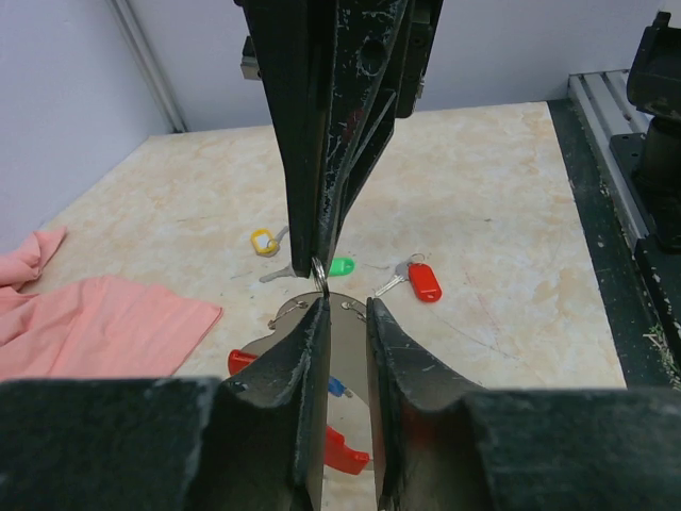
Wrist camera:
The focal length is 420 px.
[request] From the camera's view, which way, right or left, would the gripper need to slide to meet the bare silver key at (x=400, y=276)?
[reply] right
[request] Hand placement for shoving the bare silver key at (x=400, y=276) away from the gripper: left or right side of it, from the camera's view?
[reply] left
